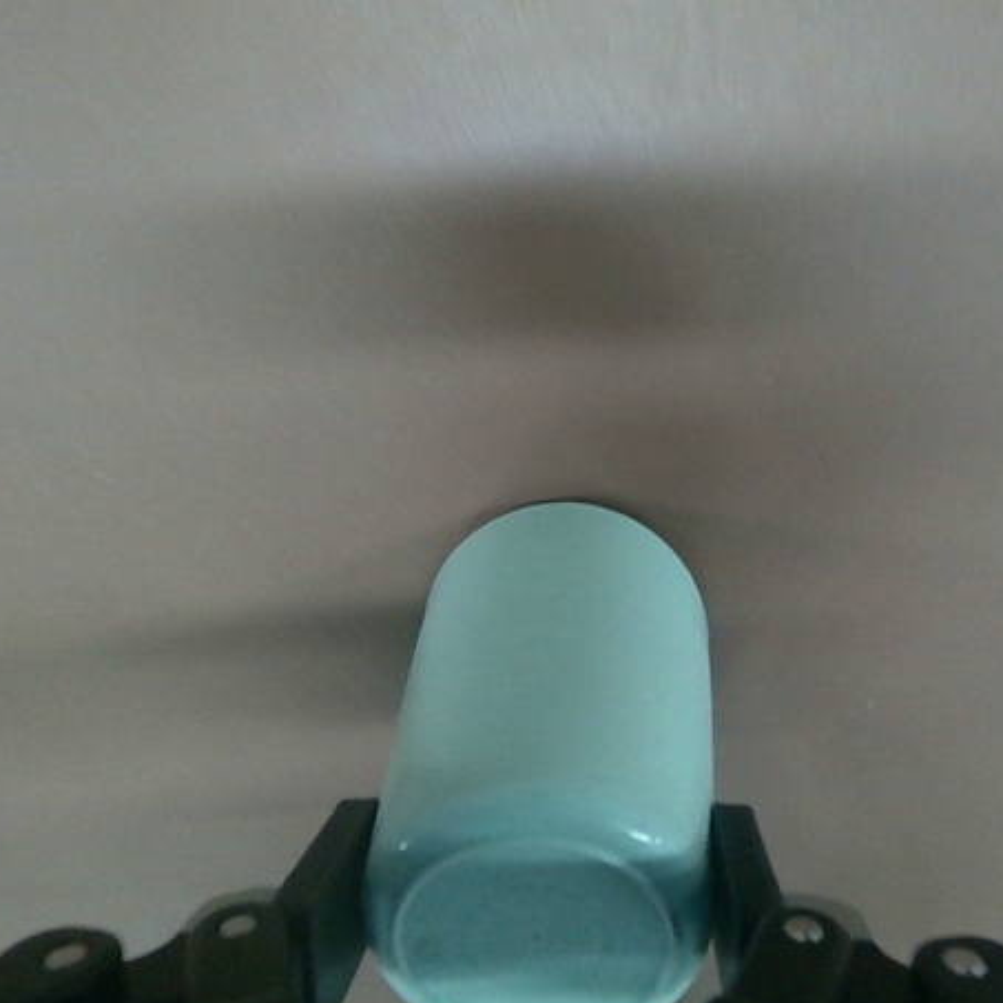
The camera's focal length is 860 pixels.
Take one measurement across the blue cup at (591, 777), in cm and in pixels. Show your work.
Actual size ~ 5.4 cm
Opposite edges: (391, 771), (712, 781)
Size in pixels = sqrt((712 - 391)**2 + (781 - 771)**2) = 321 px
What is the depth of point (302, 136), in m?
0.165
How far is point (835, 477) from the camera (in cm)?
19.2
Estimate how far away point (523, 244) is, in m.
0.173
